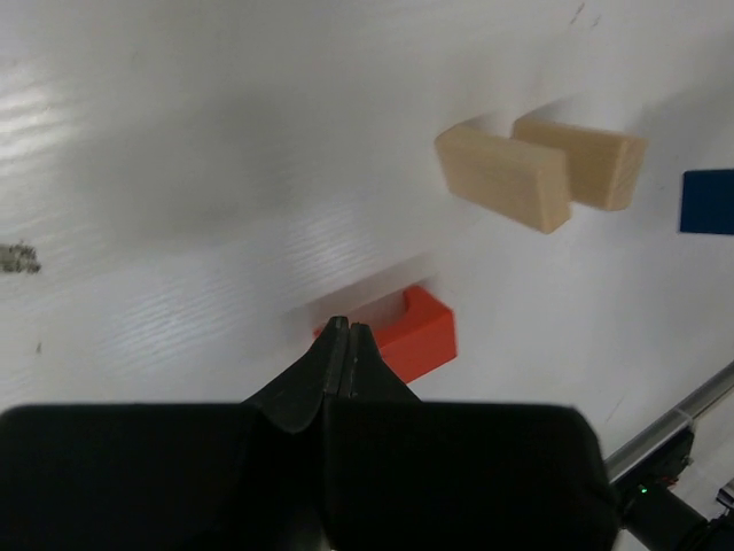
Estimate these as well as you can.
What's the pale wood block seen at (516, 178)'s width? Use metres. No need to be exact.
0.03 metres
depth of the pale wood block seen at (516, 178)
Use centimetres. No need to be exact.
17 centimetres
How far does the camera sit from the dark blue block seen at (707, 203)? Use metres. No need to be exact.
0.20 metres
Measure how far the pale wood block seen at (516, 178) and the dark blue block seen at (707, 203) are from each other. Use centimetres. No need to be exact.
11 centimetres
